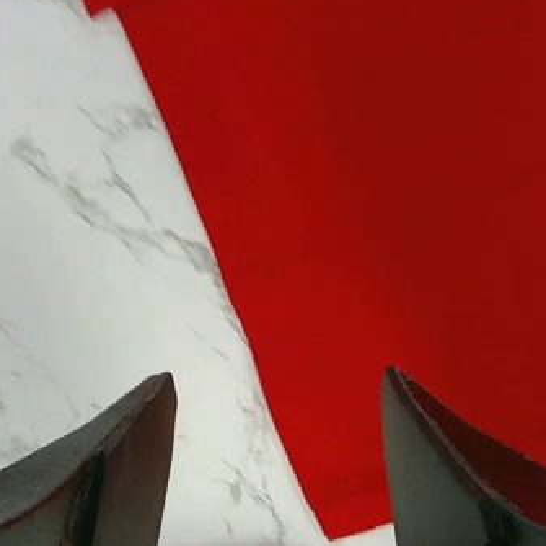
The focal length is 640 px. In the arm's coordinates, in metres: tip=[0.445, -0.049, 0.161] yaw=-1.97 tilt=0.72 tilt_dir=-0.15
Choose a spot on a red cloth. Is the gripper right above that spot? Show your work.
Red cloth: at (484, 145)
Going straight down, the gripper lands at: (345, 290)
Offset right in the picture ≈ 0.057 m
Offset up in the picture ≈ 0.062 m
Picture right, in the arm's axes = (cos(yaw), sin(yaw)) = (cos(-1.97), sin(-1.97)) = (-0.389, -0.921)
Picture up, in the arm's axes = (-sin(yaw), cos(yaw)) = (0.921, -0.389)
Move = offset right * picture right + offset up * picture up = 0.057 * (-0.389, -0.921) + 0.062 * (0.921, -0.389) = (0.035, -0.077) m
Target = tip + move = (0.445, -0.049) + (0.035, -0.077) = (0.480, -0.126) m
Length of the move = sqrt(0.035^2 + (-0.077)^2) = 0.085 m
Lined up (within 0.02 m)? 0.085 >= 0.02, so no
